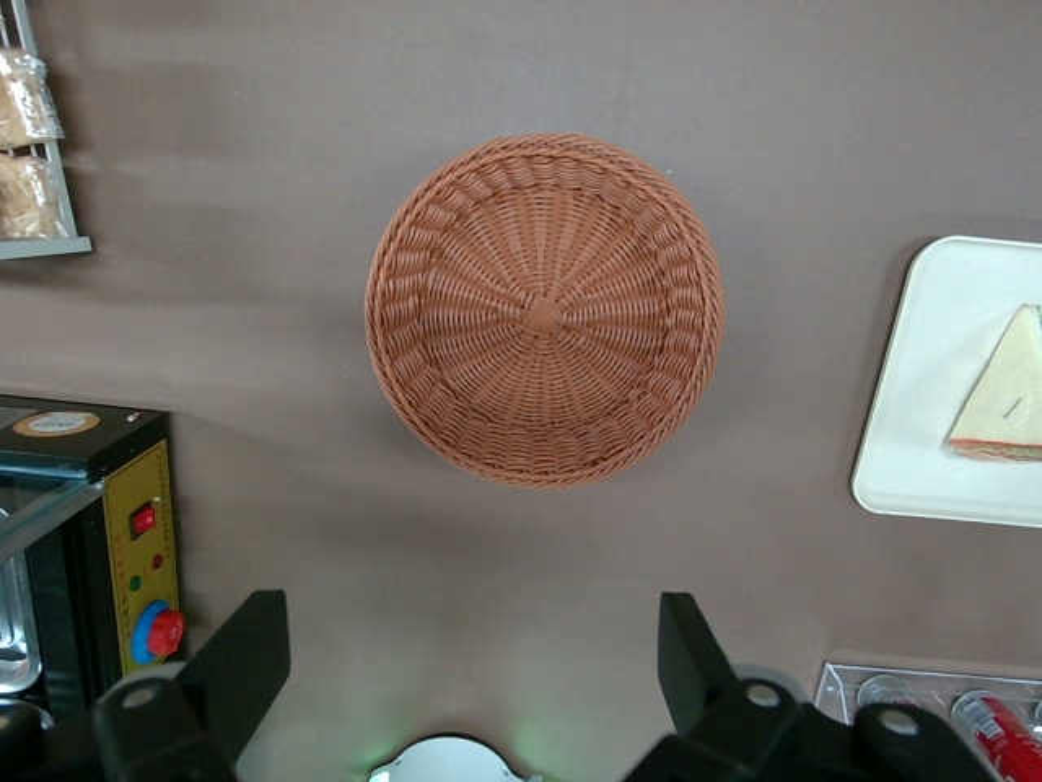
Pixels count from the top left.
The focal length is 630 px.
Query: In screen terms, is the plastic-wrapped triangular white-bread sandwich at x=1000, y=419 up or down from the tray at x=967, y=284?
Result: down
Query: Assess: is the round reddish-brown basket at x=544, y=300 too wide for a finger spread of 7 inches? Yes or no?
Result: yes
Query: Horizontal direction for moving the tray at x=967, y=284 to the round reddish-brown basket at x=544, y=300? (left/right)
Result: left
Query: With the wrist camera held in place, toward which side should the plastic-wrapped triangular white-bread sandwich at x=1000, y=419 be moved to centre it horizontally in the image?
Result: left
